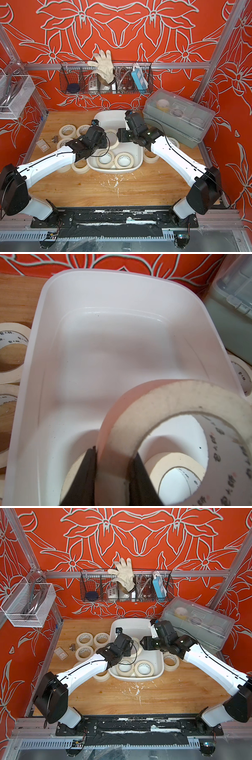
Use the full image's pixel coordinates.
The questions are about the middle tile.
Given the spot at pixel (209, 475) and the spot at pixel (156, 463), the farther one from the lens is the spot at pixel (156, 463).
The spot at pixel (96, 471) lies at roughly 77 millimetres from the camera.
The range from the camera to the spot at pixel (70, 281) is 265 millimetres.
